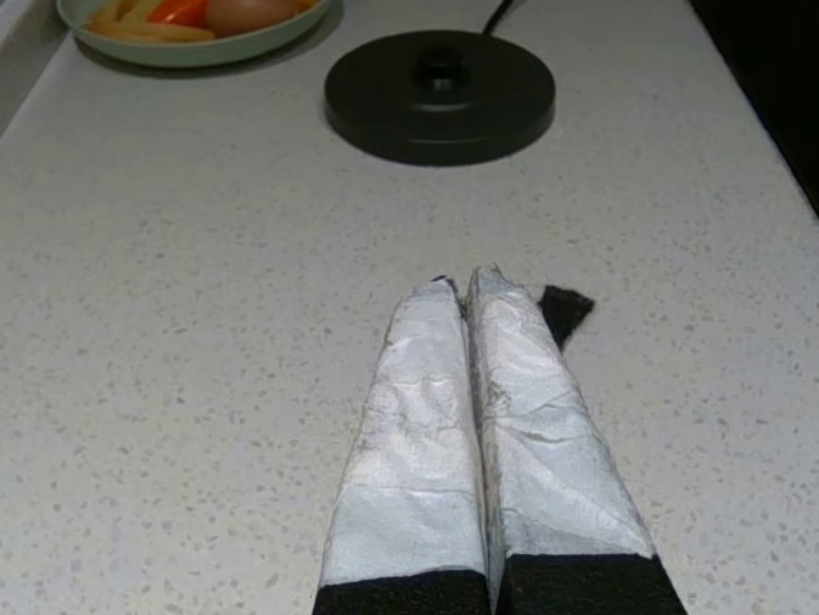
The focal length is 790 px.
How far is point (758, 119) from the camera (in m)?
0.454
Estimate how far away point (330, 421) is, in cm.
31.7
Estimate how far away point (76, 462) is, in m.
0.305
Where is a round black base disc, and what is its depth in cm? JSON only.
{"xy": [441, 95], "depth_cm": 45.3}
